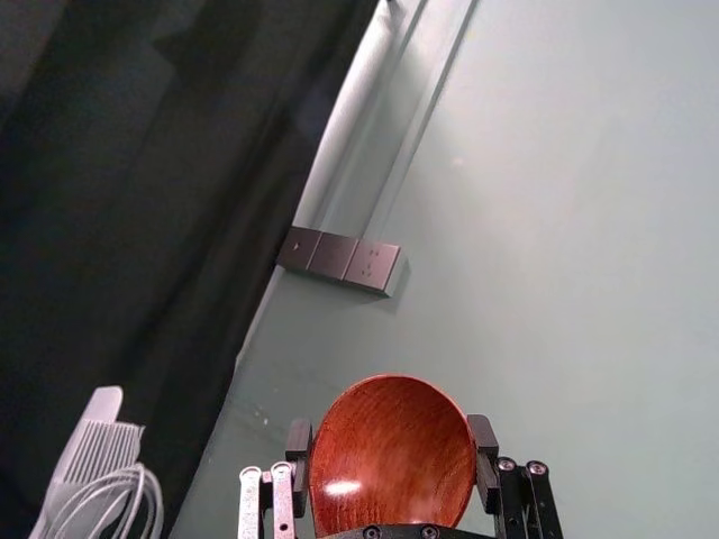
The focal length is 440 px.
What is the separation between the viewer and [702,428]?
53.3cm

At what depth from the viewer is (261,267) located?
2.924 feet

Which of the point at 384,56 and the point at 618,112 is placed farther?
the point at 384,56

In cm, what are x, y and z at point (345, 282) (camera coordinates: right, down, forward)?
(-2.5, 2.2, 81.9)

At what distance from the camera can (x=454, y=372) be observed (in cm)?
69.2

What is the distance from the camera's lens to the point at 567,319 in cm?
64.7

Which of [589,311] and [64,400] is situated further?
[64,400]

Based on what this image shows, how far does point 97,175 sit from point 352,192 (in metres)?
0.459

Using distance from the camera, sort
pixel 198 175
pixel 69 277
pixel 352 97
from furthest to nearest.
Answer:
pixel 352 97 → pixel 198 175 → pixel 69 277

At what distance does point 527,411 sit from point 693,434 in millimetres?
192

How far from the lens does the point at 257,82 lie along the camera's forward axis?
852mm

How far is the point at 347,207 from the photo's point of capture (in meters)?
0.910

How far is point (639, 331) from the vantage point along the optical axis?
0.600m

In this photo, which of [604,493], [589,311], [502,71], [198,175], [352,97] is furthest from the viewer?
[352,97]

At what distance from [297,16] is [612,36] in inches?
23.52

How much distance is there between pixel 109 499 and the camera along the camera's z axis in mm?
218

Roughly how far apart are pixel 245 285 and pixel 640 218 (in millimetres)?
690

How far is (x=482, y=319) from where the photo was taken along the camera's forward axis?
704 millimetres

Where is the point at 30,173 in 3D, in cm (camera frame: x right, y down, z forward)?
(-47.7, -14.1, 63.7)

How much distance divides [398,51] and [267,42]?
31.4cm

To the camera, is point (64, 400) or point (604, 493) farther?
point (64, 400)

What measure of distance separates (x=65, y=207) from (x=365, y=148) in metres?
0.563

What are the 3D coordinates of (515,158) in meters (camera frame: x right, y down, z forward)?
(0.277, -0.198, 0.782)
